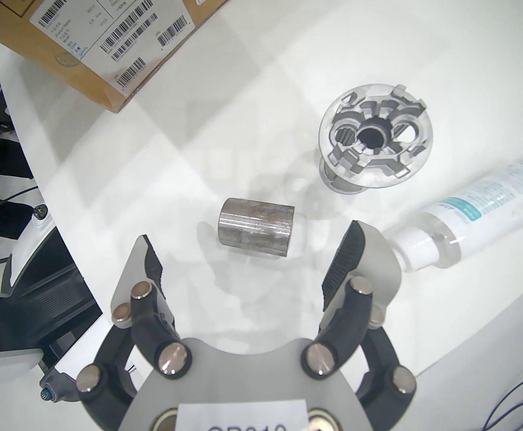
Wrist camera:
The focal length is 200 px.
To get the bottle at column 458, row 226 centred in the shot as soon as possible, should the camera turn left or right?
right
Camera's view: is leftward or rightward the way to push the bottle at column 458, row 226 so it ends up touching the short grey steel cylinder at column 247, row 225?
leftward
